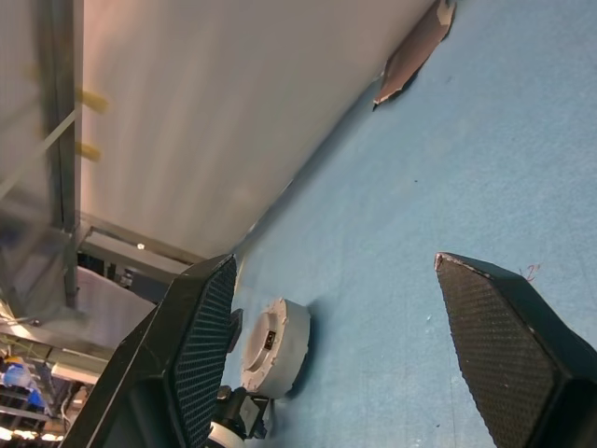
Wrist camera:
3D dist the point at (420, 248) to the point at (541, 371): 21.4 centimeters.
the point at (437, 162) ↔ the point at (289, 181) distance: 44.2 centimeters.
depth diff the point at (393, 138) - the point at (541, 371): 33.2 centimeters.
the point at (289, 181) z distance from camera: 71.7 centimeters.
the point at (542, 334) depth value: 6.4 centimeters.
the point at (437, 162) camera range: 29.3 centimeters.
